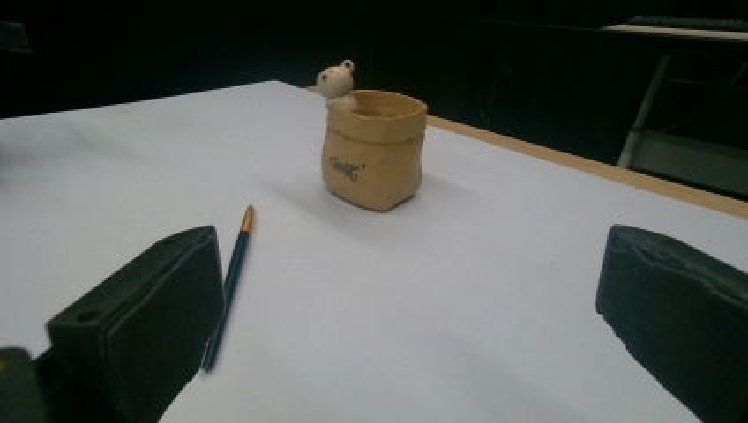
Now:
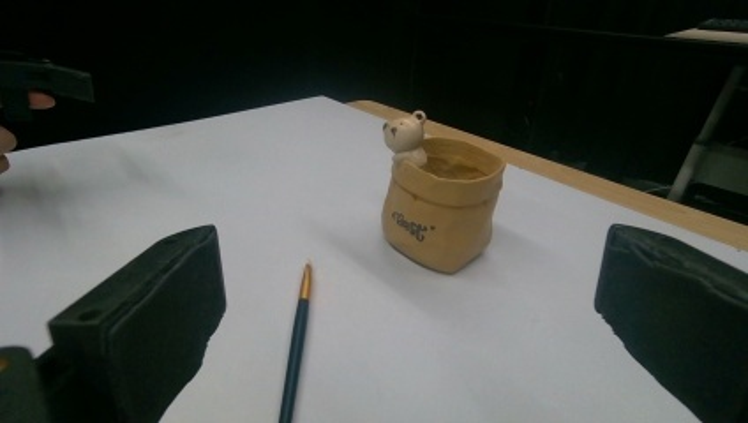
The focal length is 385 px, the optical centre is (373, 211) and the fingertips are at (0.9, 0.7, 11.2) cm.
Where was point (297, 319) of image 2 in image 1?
[236, 248]
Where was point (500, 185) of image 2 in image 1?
[423, 126]
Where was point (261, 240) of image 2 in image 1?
[208, 192]
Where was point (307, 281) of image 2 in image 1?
[249, 218]
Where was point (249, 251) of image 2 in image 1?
[196, 201]
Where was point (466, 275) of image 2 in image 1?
[399, 213]
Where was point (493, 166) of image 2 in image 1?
[416, 109]
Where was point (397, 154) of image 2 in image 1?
[329, 100]
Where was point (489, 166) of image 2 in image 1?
[415, 112]
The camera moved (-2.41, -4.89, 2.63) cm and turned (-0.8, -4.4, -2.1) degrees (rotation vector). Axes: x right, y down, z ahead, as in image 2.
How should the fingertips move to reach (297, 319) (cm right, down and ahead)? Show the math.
In image 1: (236, 248)
Lens distortion: small
With the camera's turn undone = (236, 248) rotated by (0.8, 4.4, 2.1) degrees = (267, 237)
Parallax in y = 237 - 319 = -82 px
Pixels from centre = 237 - 211 = 26 px
Depth = (focal length · move down - pixels from centre · move ahead) / parallax = (385 · (-4.89) - 26 · 2.63) / (-82) = (-1882.65 - 68.38) / (-82) = -1951.03 / (-82) = 23.8 cm
Right of the camera = (x - centre x) · depth / focal length = (297 - 373) · 23.8 / 385 = -4.7 cm
Down from the camera = (y - centre y) · depth / focal length = (319 - 211) · 23.8 / 385 = 6.7 cm
Offset = (right, down, depth) - fingertips = (-4.7, 6.7, 23.8) - (0.9, 0.7, 11.2) = (-5.6, 6.0, 12.6) cm
Between the fingers? no
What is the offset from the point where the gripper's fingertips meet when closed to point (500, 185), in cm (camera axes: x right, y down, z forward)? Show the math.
In image 1: (423, 126)
Lens distortion: small
With the camera's turn undone = (423, 126) rotated by (0.8, 4.4, 2.1) degrees = (457, 122)
Parallax in y = 122 - 185 = -63 px
Pixels from centre = 122 - 211 = -89 px
Depth = (focal length · move down - pixels from centre · move ahead) / parallax = (385 · (-4.89) - (-89) · 2.63) / (-63) = (-1882.65 - (-234.07)) / (-63) = -1648.58 / (-63) = 26.2 cm
Right of the camera = (x - centre x) · depth / focal length = (500 - 373) · 26.2 / 385 = 8.6 cm
Down from the camera = (y - centre y) · depth / focal length = (185 - 211) · 26.2 / 385 = -1.8 cm
Offset = (right, down, depth) - fingertips = (8.6, -1.8, 26.2) - (0.9, 0.7, 11.2) = (7.7, -2.5, 15.0) cm
Between the fingers? no
